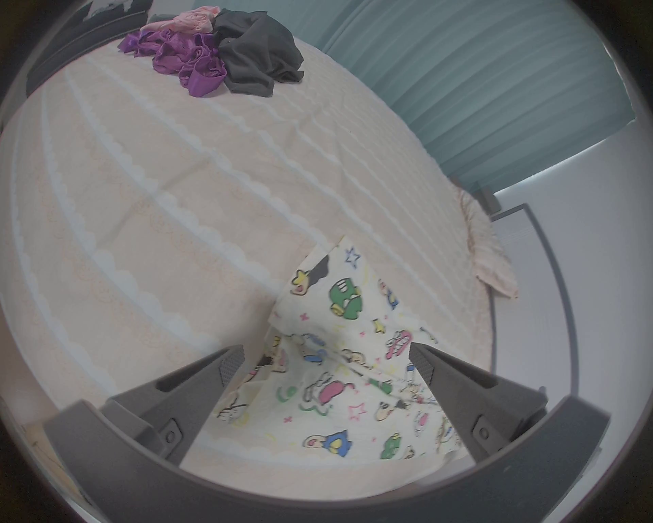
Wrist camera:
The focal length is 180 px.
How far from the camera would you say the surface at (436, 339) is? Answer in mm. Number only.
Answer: 309
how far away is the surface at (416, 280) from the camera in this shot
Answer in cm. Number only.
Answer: 31.4
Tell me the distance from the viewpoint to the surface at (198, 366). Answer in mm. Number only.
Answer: 59
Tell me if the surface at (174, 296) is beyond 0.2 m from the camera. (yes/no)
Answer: No
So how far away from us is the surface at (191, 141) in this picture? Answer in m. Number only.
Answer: 0.151
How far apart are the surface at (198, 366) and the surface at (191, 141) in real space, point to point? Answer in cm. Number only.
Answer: 23.2
